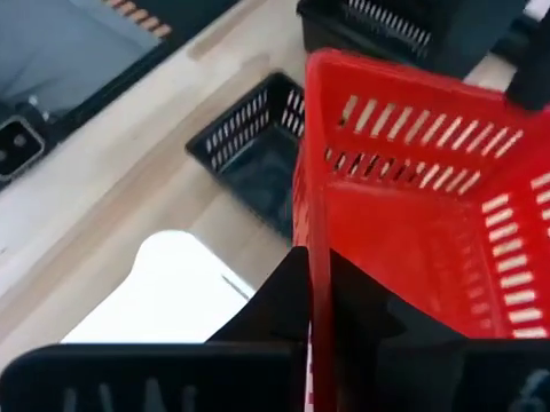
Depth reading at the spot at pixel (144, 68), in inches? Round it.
It's 14 inches away.

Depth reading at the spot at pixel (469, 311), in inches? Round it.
It's 6 inches away.

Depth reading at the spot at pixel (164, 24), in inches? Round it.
It's 15 inches away.

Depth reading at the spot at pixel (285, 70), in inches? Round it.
It's 15 inches away.

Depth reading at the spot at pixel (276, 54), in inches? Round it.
It's 15 inches away.

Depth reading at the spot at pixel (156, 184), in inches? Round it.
It's 12 inches away.

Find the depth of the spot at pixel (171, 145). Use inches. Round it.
I'd say 13 inches.

